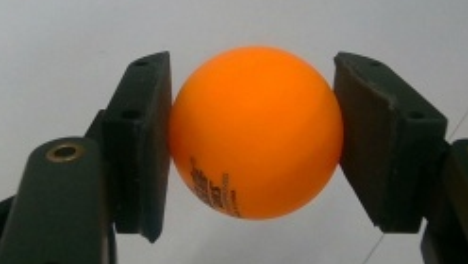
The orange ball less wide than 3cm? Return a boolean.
False

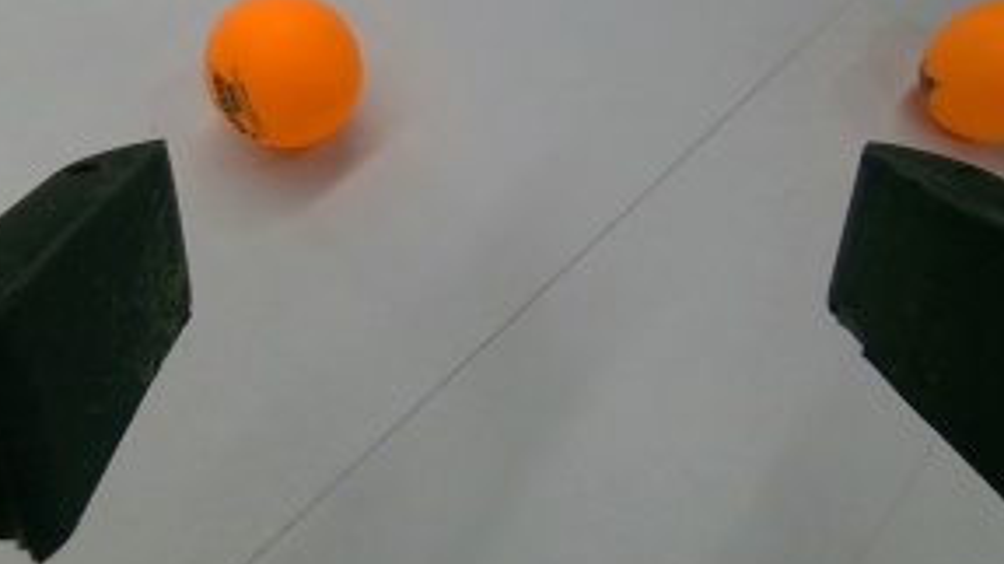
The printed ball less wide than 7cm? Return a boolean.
True

